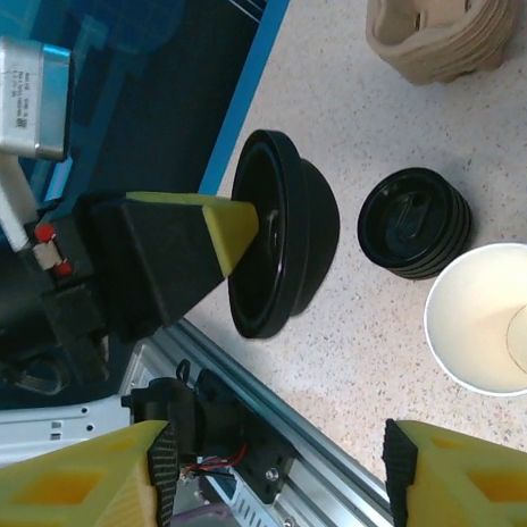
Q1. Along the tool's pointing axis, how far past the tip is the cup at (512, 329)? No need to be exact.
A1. The cup at (512, 329): 9 in.

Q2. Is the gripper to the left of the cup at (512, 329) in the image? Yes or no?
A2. Yes.

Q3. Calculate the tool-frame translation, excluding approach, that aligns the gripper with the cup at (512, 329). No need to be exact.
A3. Shift 7 in right and 5 in down.

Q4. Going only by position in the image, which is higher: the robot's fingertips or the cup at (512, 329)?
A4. The cup at (512, 329) is higher in the image.

